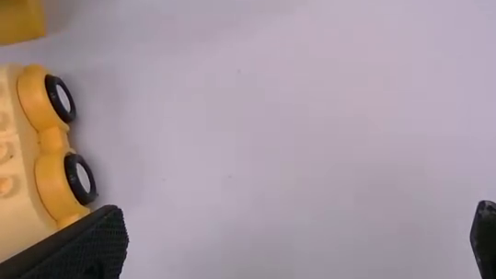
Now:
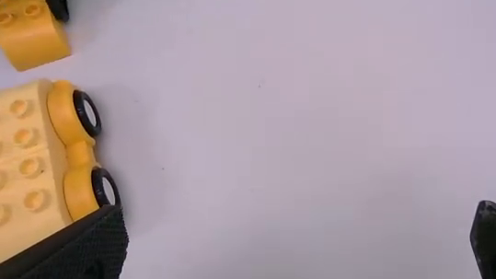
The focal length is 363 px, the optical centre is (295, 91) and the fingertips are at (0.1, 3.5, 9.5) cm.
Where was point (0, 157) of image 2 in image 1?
out of view
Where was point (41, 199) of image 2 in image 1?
[11, 184]
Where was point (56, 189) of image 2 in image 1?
[26, 174]
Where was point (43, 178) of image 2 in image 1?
[13, 163]
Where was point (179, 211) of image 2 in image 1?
[156, 197]
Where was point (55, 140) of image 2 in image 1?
[26, 125]
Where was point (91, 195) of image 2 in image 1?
[64, 181]
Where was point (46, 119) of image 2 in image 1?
[16, 103]
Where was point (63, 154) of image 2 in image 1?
[34, 139]
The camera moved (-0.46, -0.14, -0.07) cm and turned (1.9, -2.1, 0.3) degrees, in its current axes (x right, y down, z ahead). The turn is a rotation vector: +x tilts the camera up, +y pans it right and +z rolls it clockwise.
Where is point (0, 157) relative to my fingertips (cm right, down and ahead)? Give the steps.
Match in image 1: out of view, so can't triangulate
Depth ≈ 16.8 cm
Right of the camera ≈ -13.9 cm
Down from the camera ≈ 3.1 cm
From the fingertips = (right, down, depth) - fingertips = (-13.9, 3.1, 16.8) - (0.1, 3.5, 9.5) = (-14.0, -0.4, 7.3) cm
Would closing now pinch that exact spot? no
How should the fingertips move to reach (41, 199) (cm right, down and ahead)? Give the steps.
Match in image 1: (11, 184)
Lens distortion: small
Corrected for the turn = (11, 184) rotated by (-1.9, 2.1, -0.3) degrees = (30, 196)
Shift in x = 30 - 41 = -11 px
Pixels from centre = 30 - 295 = -265 px
Depth = (focal length · move right - pixels from centre · move ahead) / shift = (363 · (-0.46) - (-265) · (-0.07)) / (-11) = (-166.98 - 18.55) / (-11) = -185.53 / (-11) = 16.9 cm
Right of the camera ≈ -12.0 cm
Down from the camera ≈ 5.1 cm
From the fingertips = (right, down, depth) - fingertips = (-12.0, 5.1, 16.9) - (0.1, 3.5, 9.5) = (-12.1, 1.6, 7.4) cm
Would closing now pinch that exact spot? no
